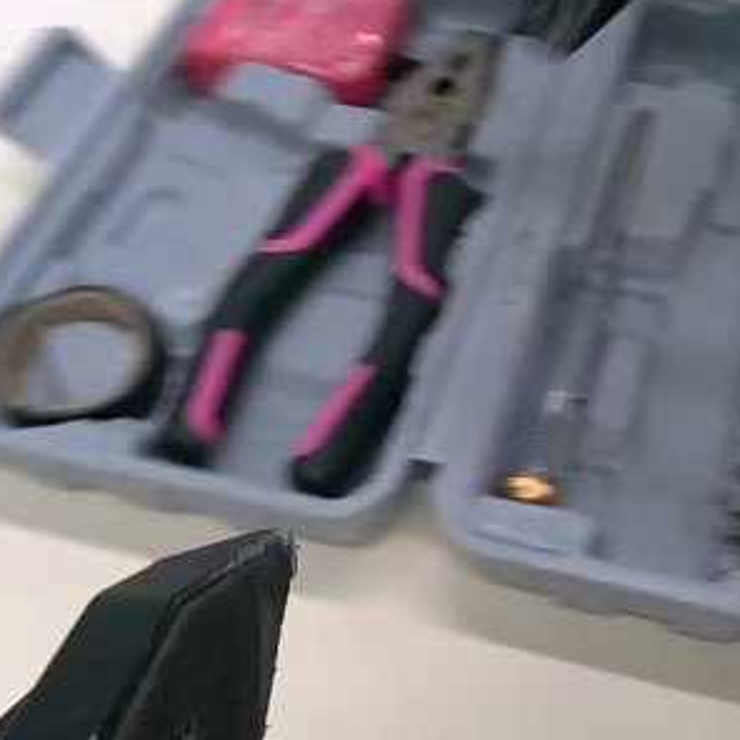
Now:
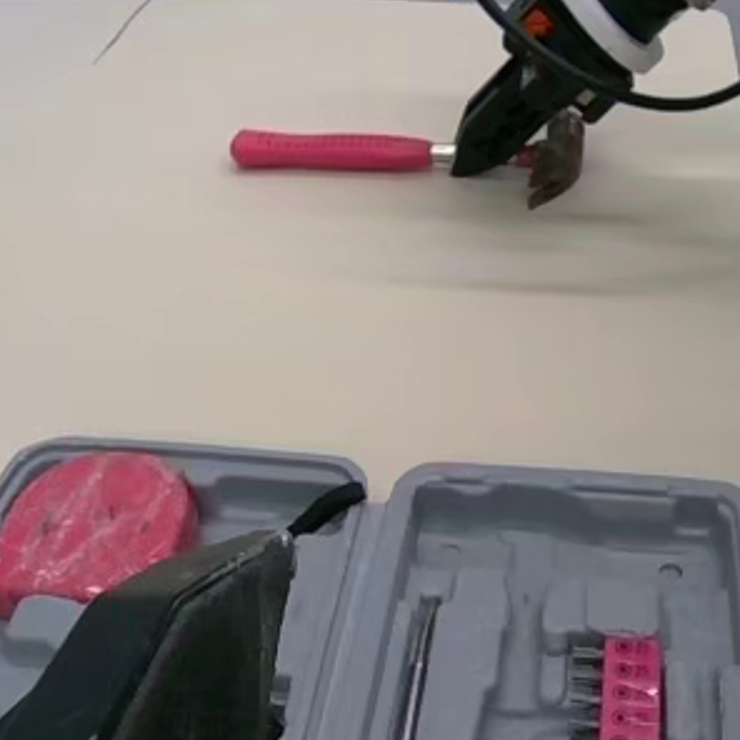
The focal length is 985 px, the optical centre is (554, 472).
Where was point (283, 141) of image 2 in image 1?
out of view
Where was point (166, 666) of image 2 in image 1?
on the gripper
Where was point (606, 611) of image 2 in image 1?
out of view
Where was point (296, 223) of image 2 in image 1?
out of view
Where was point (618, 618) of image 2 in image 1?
out of view
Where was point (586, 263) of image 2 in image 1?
out of view
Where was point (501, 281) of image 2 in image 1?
out of view
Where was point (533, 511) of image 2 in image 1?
out of view
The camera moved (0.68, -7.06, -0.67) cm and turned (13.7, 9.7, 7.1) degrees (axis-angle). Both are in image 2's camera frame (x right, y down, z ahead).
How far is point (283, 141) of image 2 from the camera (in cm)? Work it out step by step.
Match in image 1: out of view, so can't triangulate
Depth by eye: about 49.7 cm
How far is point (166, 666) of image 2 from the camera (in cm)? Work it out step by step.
Match in image 1: it moves with the camera, so can't triangulate
Depth by eye: about 6.9 cm
